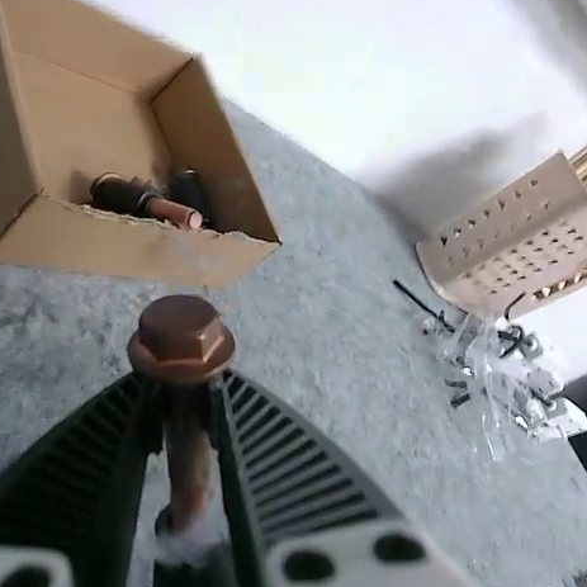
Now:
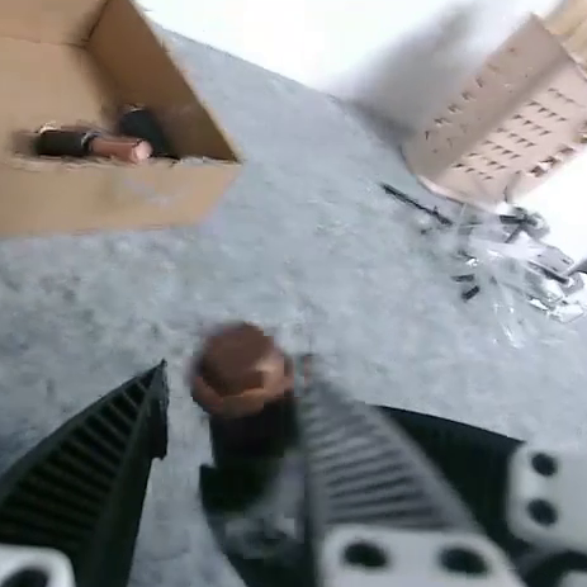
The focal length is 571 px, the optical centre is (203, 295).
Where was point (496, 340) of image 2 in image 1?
[477, 450]
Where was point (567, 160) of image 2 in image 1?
[567, 290]
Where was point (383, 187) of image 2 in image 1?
[394, 281]
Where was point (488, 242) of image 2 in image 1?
[485, 355]
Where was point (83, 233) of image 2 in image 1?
[120, 280]
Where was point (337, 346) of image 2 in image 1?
[332, 427]
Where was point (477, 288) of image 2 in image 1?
[467, 396]
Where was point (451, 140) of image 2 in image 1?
[467, 251]
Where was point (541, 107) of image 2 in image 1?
[554, 238]
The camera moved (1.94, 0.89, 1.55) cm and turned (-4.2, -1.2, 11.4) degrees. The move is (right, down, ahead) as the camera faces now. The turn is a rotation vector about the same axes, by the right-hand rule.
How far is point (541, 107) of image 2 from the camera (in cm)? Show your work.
Match in image 1: (554, 238)
Lens distortion: small
Without the rotation = (554, 238) rotated by (4.2, 1.2, -11.4) degrees = (553, 123)
Parallax in y = 123 - 107 = 16 px
Pixels from centre = 123 - 295 = -172 px
Depth = (focal length * move down - pixels from centre * move ahead) / parallax = (571 * 0.89 - (-172) * 1.55) / 16 = (508.19 - (-266.6)) / 16 = 774.79 / 16 = 48.4 cm
